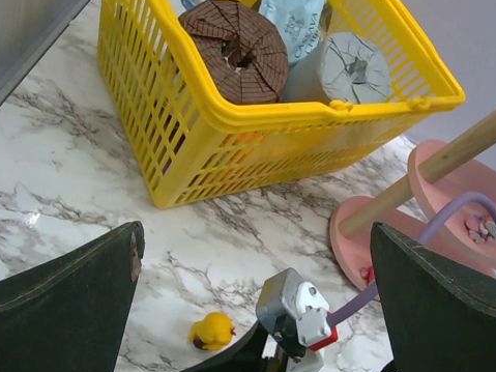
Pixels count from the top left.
Moving a pointer rightward across the image, is the yellow toy reached after the marble? -> yes
If a visual-servo error is the marble's pixel position minus the yellow toy's, does the x part of that error point left or right? -> left
If this photo were flipped upside down, would the yellow toy appear above the marble? -> yes
